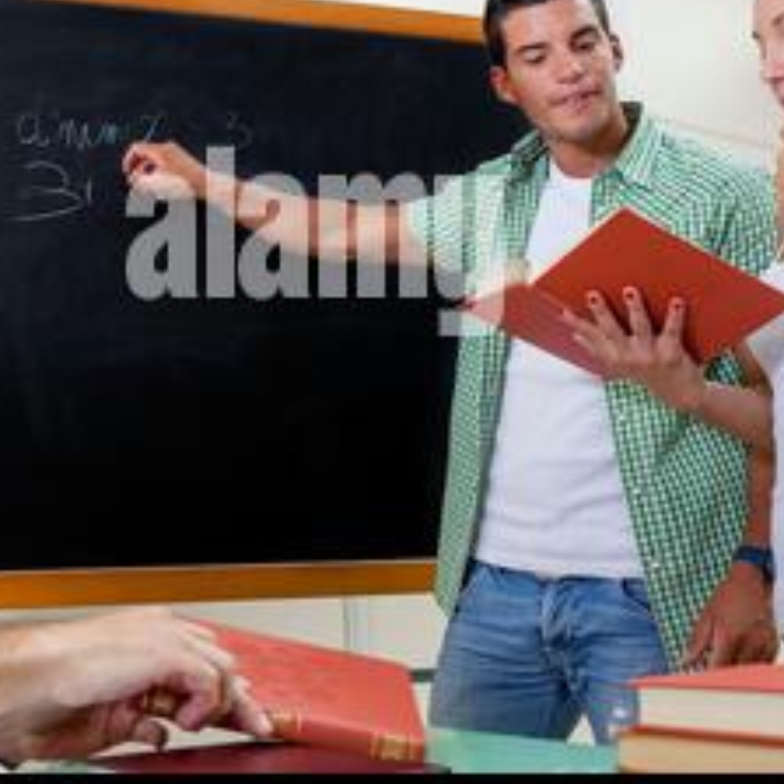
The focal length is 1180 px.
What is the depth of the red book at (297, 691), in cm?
72.0
